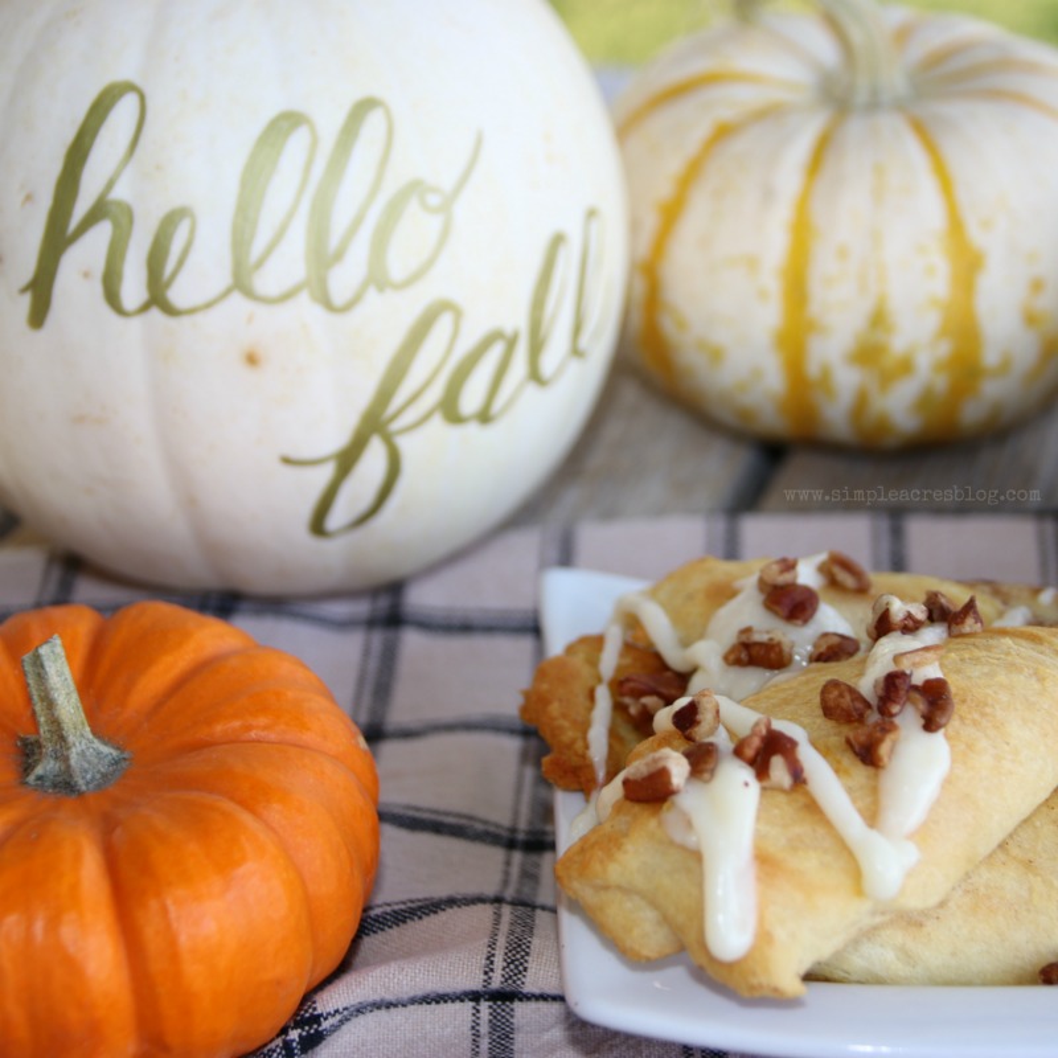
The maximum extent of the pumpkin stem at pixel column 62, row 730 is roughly 1 inch.
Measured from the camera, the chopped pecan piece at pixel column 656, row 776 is 14 inches away.
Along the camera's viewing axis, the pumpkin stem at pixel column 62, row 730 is 15 inches out.
